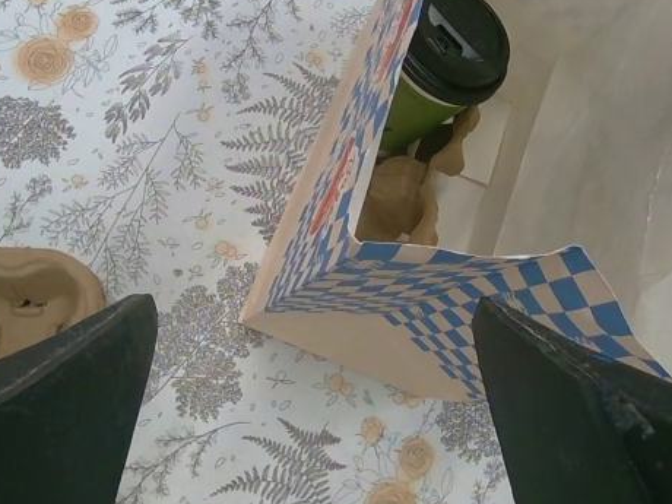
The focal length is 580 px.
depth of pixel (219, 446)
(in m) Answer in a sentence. Looking through the camera, pixel (219, 446) is about 0.403 metres away.
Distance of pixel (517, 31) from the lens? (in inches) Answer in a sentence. In this image, the depth of pixel (517, 31) is roughly 17.5 inches.
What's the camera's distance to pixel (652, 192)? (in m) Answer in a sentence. The z-distance from the camera to pixel (652, 192) is 0.266 metres.
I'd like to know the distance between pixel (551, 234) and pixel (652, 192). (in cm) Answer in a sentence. The distance of pixel (551, 234) from pixel (652, 192) is about 9.9 centimetres.
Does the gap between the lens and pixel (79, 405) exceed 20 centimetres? no
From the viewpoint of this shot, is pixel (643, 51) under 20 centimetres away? no
